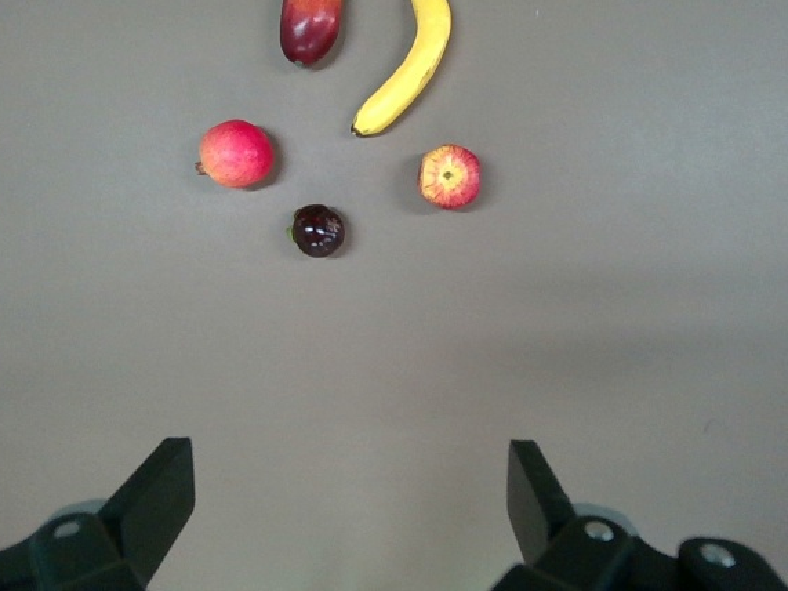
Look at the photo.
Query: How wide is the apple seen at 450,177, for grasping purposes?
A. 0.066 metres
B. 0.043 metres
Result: A.
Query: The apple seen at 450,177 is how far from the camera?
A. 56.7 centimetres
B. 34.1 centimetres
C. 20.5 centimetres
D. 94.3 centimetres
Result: A.
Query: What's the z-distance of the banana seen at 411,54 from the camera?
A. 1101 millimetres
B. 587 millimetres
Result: B.
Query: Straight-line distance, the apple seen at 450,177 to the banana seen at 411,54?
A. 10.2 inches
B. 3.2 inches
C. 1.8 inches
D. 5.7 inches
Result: D.
